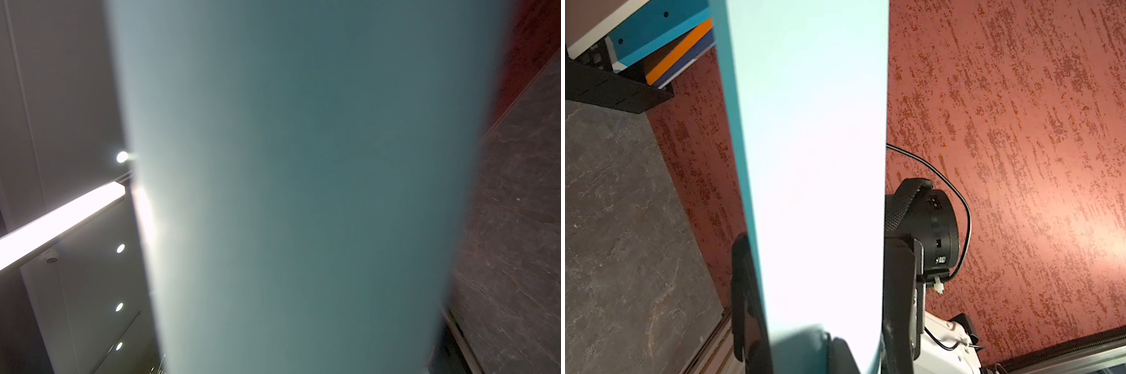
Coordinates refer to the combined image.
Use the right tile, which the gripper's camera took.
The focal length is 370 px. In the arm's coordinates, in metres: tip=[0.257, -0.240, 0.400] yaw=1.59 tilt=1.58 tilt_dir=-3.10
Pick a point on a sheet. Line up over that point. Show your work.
Sheet: at (811, 79)
Where the gripper would land: (803, 358)
Error right in the picture ~ -0.060 m (as if seen from straight overhead; perspective puts the point's pixel right of the landing spot)
Error up in the picture ~ 0.004 m
Picture right, in the arm's axes = (cos(yaw), sin(yaw)) = (cos(1.59), sin(1.59)) = (-0.019, 1.000)
Picture up, in the arm's axes = (-sin(yaw), cos(yaw)) = (-1.000, -0.019)
Move = error right * picture right + error up * picture up = -0.060 * (-0.019, 1.000) + 0.004 * (-1.000, -0.019) = (-0.003, -0.060) m
Goal = tip + move = (0.257, -0.240) + (-0.003, -0.060) = (0.254, -0.300) m
Length of the move = sqrt((-0.003)**2 + (-0.060)**2) = 0.060 m
Lined up to begin with (within 0.02 m)? 0.060 >= 0.02, so no
